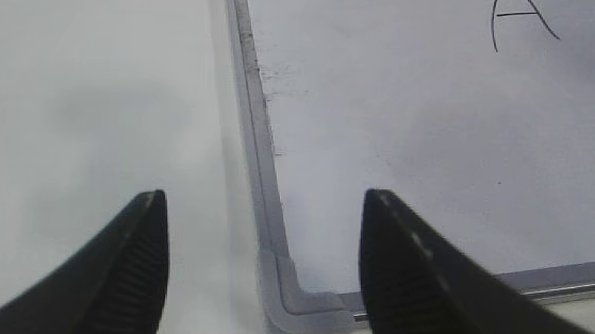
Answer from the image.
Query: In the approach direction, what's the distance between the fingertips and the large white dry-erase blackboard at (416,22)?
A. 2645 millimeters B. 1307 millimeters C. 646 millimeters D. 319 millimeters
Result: D
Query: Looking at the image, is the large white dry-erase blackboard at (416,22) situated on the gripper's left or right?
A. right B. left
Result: A
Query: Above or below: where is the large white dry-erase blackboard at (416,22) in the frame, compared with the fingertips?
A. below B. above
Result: B
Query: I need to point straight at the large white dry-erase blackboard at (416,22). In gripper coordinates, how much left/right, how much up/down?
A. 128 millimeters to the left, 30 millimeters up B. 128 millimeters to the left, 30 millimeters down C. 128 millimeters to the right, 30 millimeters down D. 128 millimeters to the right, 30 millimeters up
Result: C
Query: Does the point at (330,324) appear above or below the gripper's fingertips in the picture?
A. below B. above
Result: A
